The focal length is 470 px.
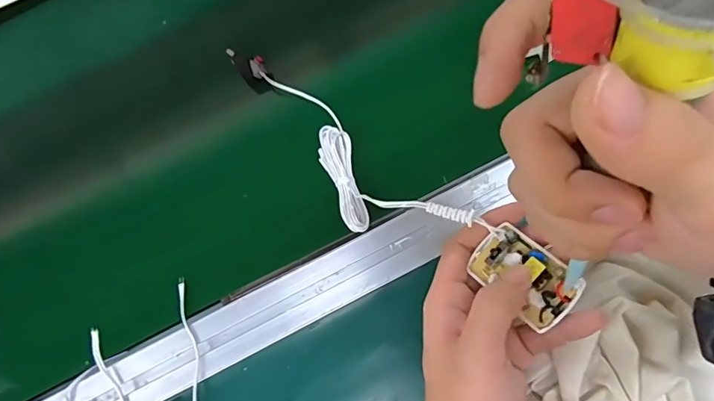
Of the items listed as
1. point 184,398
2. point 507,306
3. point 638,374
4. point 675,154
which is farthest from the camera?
point 184,398

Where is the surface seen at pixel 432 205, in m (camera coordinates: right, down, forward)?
(0.047, 0.003, 0.288)

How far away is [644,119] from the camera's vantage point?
0.343 ft

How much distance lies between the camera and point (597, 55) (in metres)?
0.124

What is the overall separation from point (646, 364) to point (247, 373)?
0.254 metres

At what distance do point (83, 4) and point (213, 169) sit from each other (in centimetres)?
20.4

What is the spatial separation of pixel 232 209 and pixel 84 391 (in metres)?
0.208

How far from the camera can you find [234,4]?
51.8cm

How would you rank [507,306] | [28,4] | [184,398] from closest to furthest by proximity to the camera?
1. [507,306]
2. [184,398]
3. [28,4]

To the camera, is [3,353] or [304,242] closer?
[3,353]

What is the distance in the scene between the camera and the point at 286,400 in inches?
12.91

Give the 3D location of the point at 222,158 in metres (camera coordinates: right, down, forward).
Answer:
(-0.143, -0.044, 0.501)

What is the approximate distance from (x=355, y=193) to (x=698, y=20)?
0.259 m

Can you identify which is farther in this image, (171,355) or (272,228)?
(272,228)

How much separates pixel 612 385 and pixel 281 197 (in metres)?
0.358

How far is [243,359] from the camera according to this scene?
33.2 cm

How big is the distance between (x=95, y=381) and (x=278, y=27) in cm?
39.0

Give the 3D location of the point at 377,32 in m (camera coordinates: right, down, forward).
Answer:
(0.024, -0.194, 0.540)

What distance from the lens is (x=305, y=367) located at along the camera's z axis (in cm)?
33.3

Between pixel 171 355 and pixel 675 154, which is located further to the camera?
pixel 171 355

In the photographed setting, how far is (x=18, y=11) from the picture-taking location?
471 mm

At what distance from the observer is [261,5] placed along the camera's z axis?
1.721 feet

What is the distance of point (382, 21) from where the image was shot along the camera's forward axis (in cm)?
53.6
